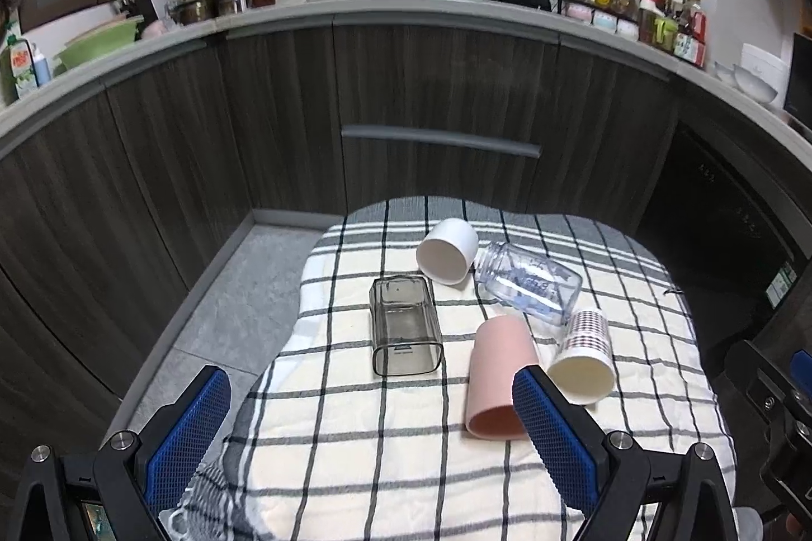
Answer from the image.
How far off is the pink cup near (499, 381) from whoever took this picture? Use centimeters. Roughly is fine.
Looks like 26 cm.
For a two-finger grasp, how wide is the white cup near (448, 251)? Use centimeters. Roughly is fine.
Maybe 6 cm.
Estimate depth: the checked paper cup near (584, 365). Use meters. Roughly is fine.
0.27 m.
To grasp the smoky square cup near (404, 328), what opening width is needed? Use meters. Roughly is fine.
I'd say 0.08 m.
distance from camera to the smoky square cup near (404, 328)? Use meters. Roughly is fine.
The depth is 0.38 m.
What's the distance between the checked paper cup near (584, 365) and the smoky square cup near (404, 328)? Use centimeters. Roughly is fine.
My estimate is 20 cm.
